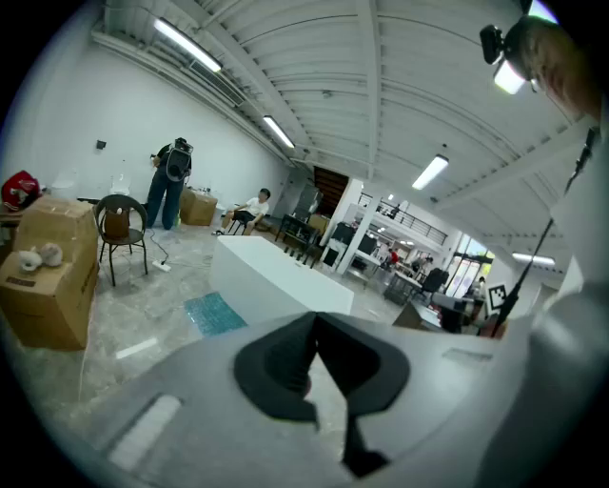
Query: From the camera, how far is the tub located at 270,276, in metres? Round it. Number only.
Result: 1.10
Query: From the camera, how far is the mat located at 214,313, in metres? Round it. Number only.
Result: 1.08
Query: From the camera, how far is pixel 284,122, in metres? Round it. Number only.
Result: 2.58
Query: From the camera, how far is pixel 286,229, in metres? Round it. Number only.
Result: 4.07
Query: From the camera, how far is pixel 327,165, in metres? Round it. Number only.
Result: 3.67
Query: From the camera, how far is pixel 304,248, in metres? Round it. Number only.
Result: 3.98
